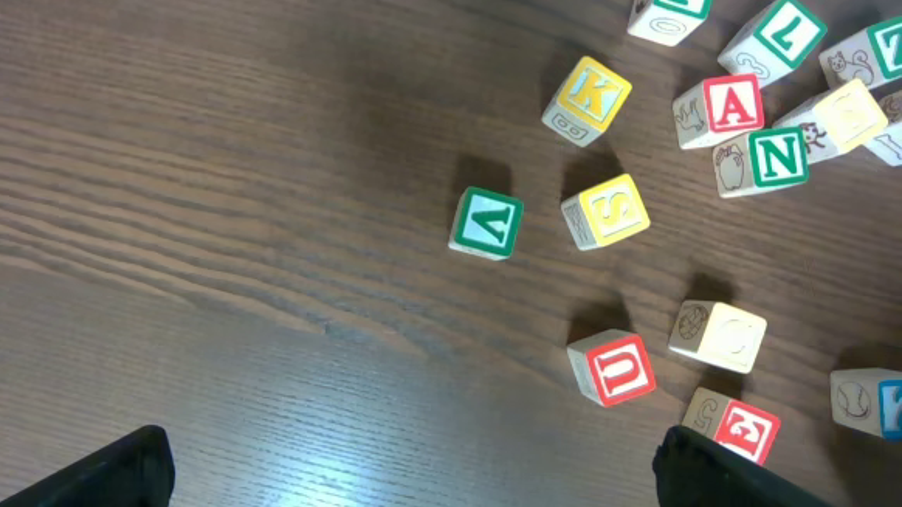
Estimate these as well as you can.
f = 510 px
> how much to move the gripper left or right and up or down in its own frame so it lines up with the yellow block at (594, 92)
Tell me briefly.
It's 9.6 centimetres right and 4.5 centimetres up.
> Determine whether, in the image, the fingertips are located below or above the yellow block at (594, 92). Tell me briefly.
The fingertips appear below the yellow block at (594, 92) in the image.
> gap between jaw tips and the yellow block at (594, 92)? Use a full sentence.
Distance from the claw tips to the yellow block at (594, 92) is estimated at 23.2 centimetres.
